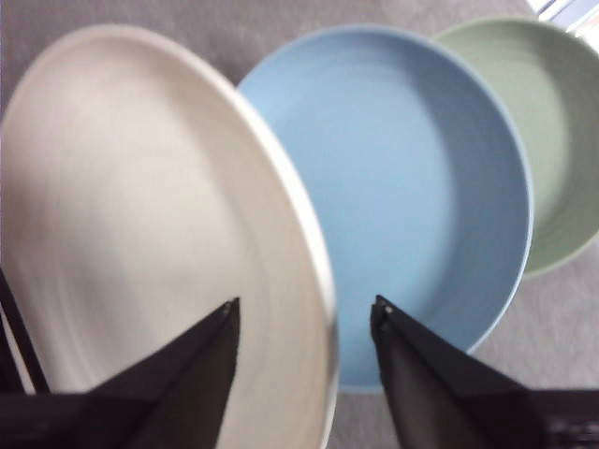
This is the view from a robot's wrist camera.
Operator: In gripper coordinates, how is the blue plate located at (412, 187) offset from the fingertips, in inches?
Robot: 2 inches right, 0 inches up and 5 inches forward to reach the blue plate located at (412, 187).
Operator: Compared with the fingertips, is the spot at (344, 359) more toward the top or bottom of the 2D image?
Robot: The spot at (344, 359) is closer to the bottom edge than the fingertips.
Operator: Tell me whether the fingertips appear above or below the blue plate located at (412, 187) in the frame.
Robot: In the frame, the fingertips are below the blue plate located at (412, 187).
